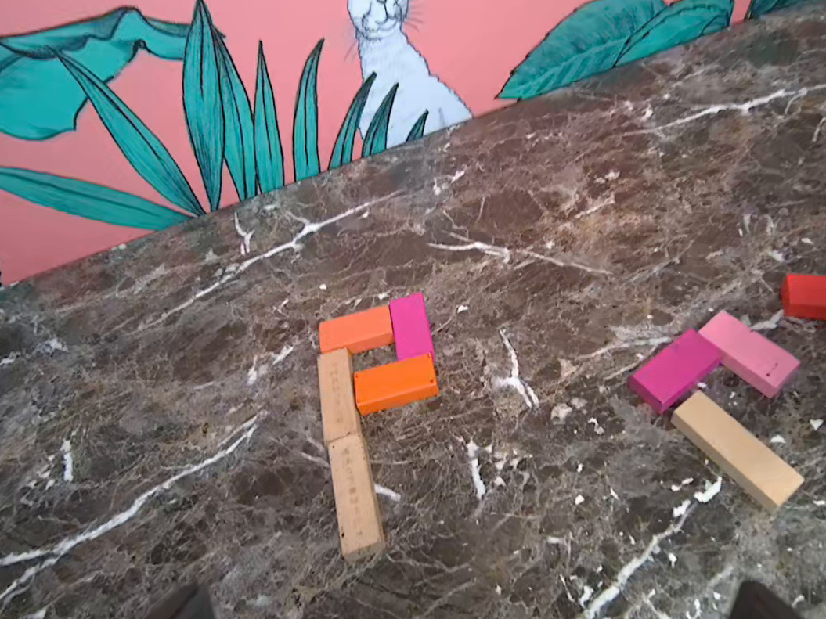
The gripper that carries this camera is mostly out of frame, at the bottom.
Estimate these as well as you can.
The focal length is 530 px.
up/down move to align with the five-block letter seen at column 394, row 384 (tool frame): Down 13.3 cm.
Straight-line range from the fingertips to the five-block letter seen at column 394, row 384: 29.9 cm.
